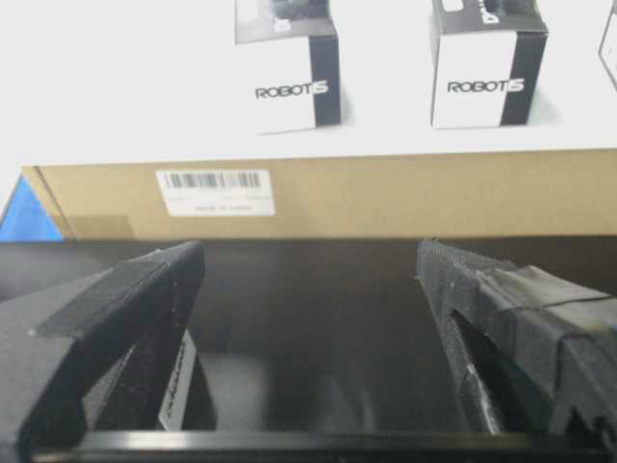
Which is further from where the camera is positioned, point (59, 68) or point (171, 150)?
point (59, 68)

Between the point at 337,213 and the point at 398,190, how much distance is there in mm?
43

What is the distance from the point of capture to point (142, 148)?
13.46 inches

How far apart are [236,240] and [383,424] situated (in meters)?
0.16

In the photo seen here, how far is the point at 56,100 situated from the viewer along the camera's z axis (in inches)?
14.60

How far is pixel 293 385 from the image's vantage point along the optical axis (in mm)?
348

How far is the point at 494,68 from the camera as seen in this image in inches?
11.37

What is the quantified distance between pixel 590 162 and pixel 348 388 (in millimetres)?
187

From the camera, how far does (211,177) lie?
1.250ft

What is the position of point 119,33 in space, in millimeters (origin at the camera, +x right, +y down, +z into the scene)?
(-121, -135, 408)

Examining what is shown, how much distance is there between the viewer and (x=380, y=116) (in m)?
0.33

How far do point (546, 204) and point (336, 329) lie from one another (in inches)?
5.89

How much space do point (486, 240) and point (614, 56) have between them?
13.3 centimetres

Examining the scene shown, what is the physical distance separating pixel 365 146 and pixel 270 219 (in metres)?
0.10

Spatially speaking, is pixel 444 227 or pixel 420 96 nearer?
pixel 420 96

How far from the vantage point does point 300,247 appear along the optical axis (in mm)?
415

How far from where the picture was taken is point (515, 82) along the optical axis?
294 mm

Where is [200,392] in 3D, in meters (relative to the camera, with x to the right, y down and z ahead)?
(-0.058, 0.084, 0.348)

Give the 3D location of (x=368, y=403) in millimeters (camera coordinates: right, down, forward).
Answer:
(34, 88, 337)

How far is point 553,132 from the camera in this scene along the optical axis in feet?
1.04
